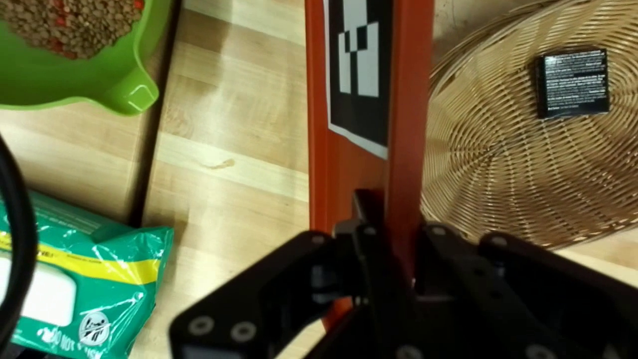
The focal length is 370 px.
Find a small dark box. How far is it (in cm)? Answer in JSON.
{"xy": [575, 84], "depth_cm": 27.1}
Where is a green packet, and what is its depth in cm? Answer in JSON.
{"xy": [99, 279], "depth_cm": 31.6}
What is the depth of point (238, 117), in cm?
31.9
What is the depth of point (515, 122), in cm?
29.5
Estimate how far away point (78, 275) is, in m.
0.31
